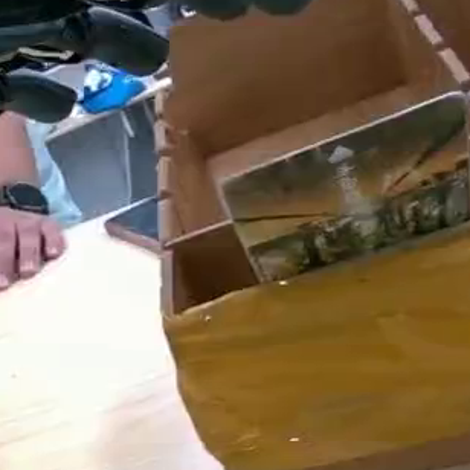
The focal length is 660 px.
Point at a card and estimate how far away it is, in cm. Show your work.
Position in the image: (350, 193)
Endpoints: (241, 239), (469, 152)
Apparent size = √((469 − 241)² + (239 − 152)²) = 244 px
Real size ≈ 5.3 cm
Distance = focal length × real size / apparent size = 660 × 5.3 / 244 = 14.3 cm
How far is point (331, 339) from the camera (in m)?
0.167
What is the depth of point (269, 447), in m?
0.184
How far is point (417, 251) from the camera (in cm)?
15.6
